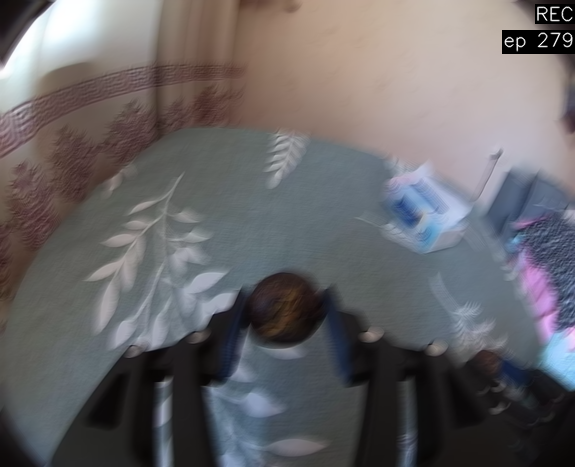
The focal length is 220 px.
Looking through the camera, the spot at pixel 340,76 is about 77.5 centimetres away.
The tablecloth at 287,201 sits 29.0 centimetres from the camera.
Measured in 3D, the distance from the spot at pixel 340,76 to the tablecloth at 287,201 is 85.8 centimetres.
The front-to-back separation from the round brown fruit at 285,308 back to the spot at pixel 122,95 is 16.3 centimetres.
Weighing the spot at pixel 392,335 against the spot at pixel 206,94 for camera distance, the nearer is the spot at pixel 392,335.
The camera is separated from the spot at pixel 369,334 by 7.3 centimetres.
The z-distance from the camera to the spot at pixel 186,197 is 26.4 centimetres.
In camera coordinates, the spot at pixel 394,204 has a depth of 31.8 centimetres.
